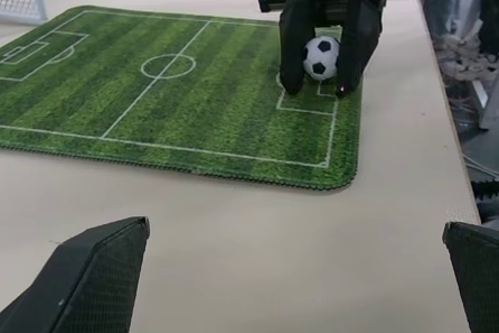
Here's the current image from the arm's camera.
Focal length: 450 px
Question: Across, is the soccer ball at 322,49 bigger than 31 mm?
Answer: no

